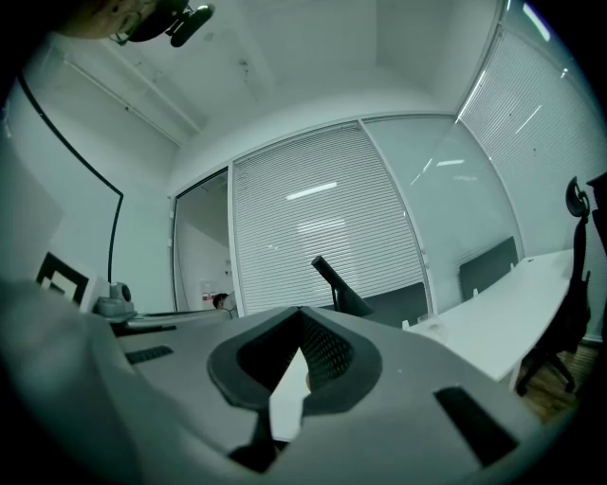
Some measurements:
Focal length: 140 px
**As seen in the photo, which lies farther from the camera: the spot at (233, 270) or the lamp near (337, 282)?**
the spot at (233, 270)

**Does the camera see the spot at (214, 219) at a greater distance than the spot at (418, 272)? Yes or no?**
yes

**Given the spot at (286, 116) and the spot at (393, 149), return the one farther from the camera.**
the spot at (286, 116)

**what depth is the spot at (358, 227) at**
0.863 m

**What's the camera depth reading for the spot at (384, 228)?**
0.821 m

